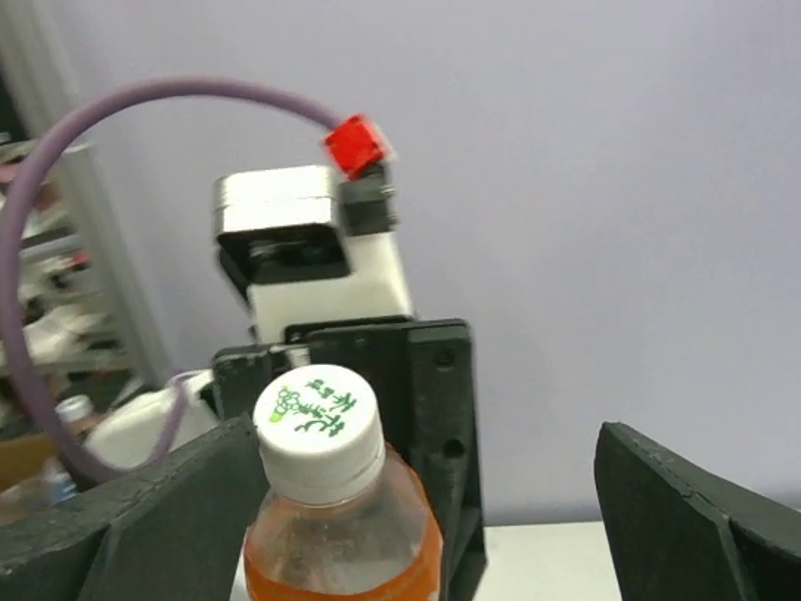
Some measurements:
[INFO] range to the orange bottle (inches): 6.5
[INFO] the cap at (314, 414) physical width (inches): 1.1
[INFO] the cap at (314, 414) depth (from camera) (inches): 6.0
